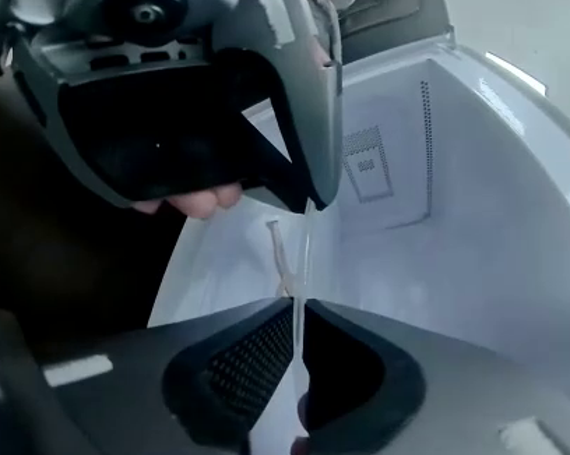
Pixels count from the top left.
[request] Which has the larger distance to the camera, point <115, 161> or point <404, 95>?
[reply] Point <404, 95>.
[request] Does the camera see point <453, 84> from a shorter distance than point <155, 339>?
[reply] No.
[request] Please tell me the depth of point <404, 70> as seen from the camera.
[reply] 12.9 cm.
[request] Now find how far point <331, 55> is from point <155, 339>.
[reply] 14.4 cm.
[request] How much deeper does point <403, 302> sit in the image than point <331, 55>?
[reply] 18.7 cm.
